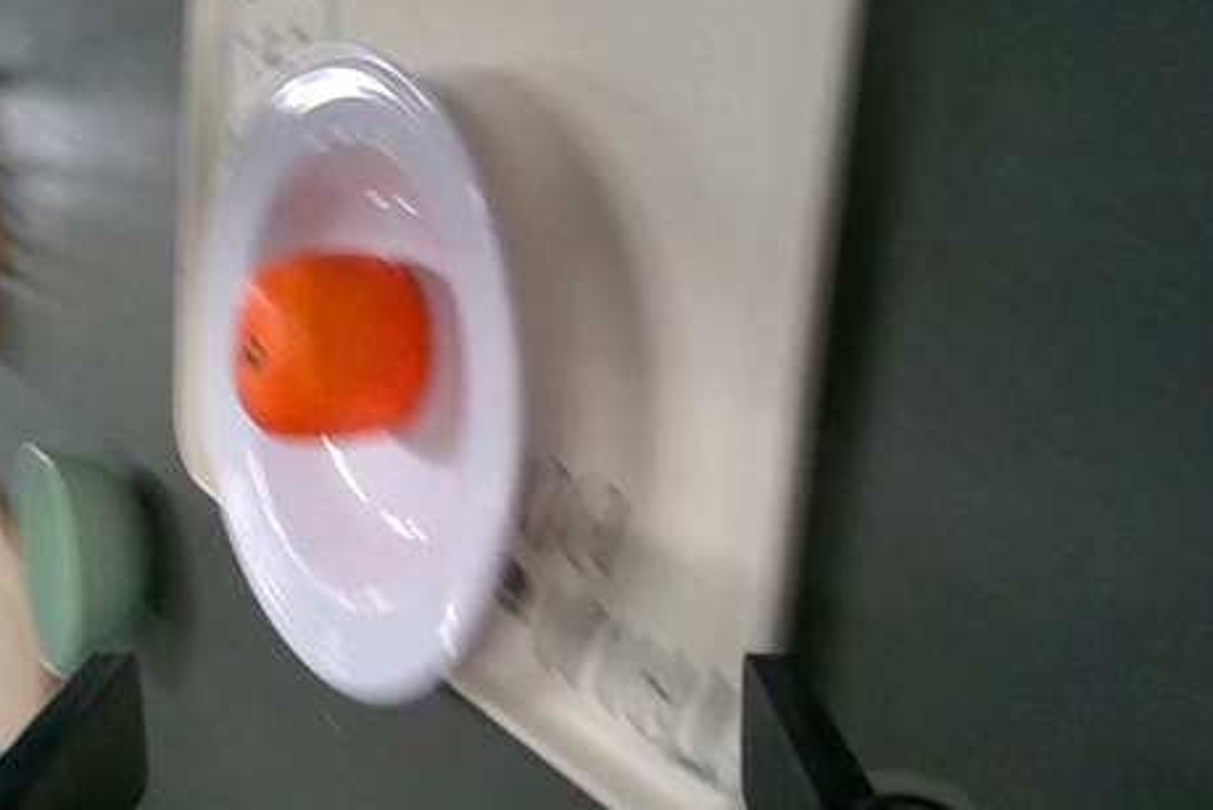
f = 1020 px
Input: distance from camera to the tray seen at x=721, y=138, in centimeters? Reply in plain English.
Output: Along the camera's viewing axis, the tray seen at x=721, y=138 is 25.9cm out.
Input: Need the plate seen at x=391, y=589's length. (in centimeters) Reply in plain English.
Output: The length of the plate seen at x=391, y=589 is about 22.9cm.
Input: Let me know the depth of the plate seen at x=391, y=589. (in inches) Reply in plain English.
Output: The estimated depth of the plate seen at x=391, y=589 from the camera is 14.1in.
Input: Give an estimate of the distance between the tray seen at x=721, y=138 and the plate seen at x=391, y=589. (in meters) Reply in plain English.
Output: Between the tray seen at x=721, y=138 and the plate seen at x=391, y=589, the distance is 0.196m.
